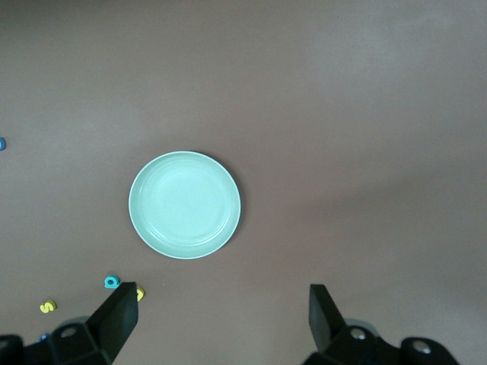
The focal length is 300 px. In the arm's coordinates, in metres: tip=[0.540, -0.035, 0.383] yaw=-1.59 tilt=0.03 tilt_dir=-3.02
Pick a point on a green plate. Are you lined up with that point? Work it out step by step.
Green plate: pixel (183, 198)
Spot straight below the gripper: (236, 187)
Offset right in the picture ≈ -0.098 m
Offset up in the picture ≈ -0.022 m
Picture right, in the arm's axes = (cos(yaw), sin(yaw)) = (cos(-1.59), sin(-1.59)) = (-0.019, -1.000)
Picture up, in the arm's axes = (-sin(yaw), cos(yaw)) = (1.000, -0.019)
Move = offset right × picture right + offset up × picture up = -0.098 × (-0.019, -1.000) + (-0.022) × (1.000, -0.019) = (-0.020, 0.098) m
Goal = tip + move = (0.540, -0.035) + (-0.020, 0.098) = (0.520, 0.063) m
Distance to move = √((-0.020)² + 0.098²) = 0.100 m
Lined up (within 0.02 m)? 0.100 ≥ 0.02, so no
